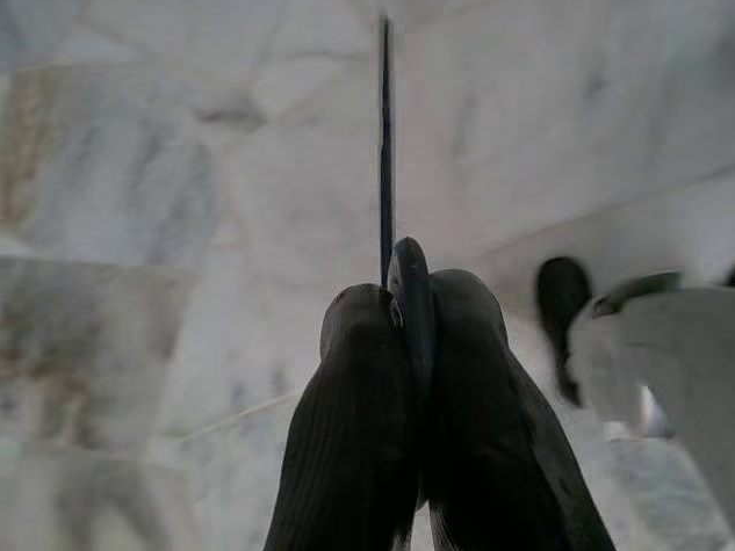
- the point at (273, 282) depth: 71.5cm
- the point at (607, 454)/the point at (19, 63) farther from lens: the point at (19, 63)
- viewer distance to the point at (77, 259): 82.2cm
- camera distance the point at (108, 146) minus the point at (351, 78): 13.9cm
- depth of the point at (30, 164): 84.2cm
- direct distance the point at (607, 454)–the point at (19, 63): 116.0cm
